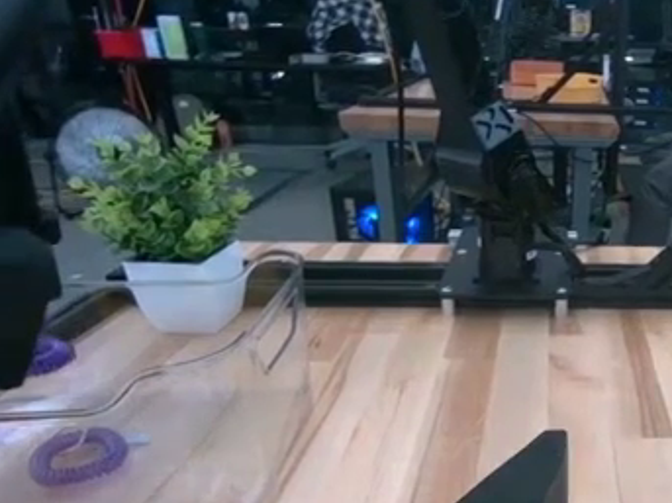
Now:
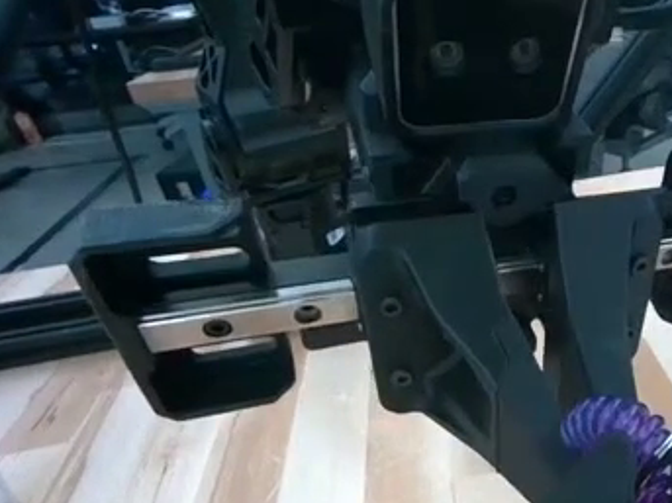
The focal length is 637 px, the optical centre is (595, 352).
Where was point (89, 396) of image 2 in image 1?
[341, 335]
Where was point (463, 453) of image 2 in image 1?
[619, 420]
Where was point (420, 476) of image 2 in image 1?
[588, 431]
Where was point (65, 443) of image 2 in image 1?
[329, 361]
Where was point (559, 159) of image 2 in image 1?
moved
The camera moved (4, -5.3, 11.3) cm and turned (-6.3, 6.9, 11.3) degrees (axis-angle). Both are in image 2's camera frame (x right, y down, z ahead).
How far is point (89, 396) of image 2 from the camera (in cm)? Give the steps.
Same point in image 1: (341, 335)
Lens distortion: too large to triangulate
Estimated depth ≈ 41.4 cm
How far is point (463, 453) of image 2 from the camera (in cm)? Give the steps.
Same point in image 1: (619, 420)
Lens distortion: small
Corrected for the turn = (619, 420) rotated by (6.3, -6.9, -11.3) degrees = (549, 352)
Parallax in y = 352 - 453 = -101 px
Pixels from centre = 352 - 352 = 0 px
Depth = (focal length * move down - pixels from centre * move ahead) / parallax = (637 * (-5.3) - 0 * 11.3) / (-101) = (-3376.1 - 0) / (-101) = -3376.1 / (-101) = 33.4 cm
